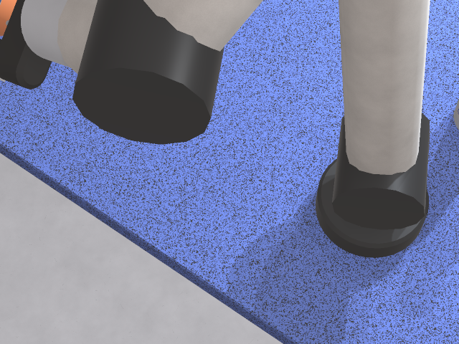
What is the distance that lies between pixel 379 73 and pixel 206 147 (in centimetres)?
38.4

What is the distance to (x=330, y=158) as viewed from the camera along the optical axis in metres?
1.182

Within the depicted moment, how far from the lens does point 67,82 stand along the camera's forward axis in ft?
4.046

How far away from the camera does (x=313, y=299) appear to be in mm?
1097

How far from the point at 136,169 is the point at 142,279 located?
0.789m

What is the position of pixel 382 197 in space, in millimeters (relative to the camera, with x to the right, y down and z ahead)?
(157, 26, 1007)

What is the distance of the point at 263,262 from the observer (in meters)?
1.118

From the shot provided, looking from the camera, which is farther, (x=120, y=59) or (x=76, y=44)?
(x=76, y=44)

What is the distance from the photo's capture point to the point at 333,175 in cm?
113.1

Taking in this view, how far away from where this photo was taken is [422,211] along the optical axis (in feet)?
3.352

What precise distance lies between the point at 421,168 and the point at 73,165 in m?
0.417

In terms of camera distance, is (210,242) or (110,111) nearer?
(110,111)

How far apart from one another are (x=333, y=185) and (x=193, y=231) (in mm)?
169

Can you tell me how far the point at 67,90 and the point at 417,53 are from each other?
21.06 inches

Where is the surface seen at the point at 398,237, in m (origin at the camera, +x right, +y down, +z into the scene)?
(0.189, 0.073, 1.095)

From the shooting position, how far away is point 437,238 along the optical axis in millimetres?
1132

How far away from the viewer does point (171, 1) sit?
0.653 metres

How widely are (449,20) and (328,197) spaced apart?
0.328 metres

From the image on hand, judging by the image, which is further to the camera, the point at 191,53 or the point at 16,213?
the point at 16,213

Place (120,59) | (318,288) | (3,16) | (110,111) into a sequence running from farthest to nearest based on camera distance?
1. (318,288)
2. (3,16)
3. (110,111)
4. (120,59)

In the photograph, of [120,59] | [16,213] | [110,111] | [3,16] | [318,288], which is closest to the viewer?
[120,59]

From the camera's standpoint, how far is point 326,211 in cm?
111.0

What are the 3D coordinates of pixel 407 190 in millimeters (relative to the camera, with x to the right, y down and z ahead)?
(180, 19, 996)
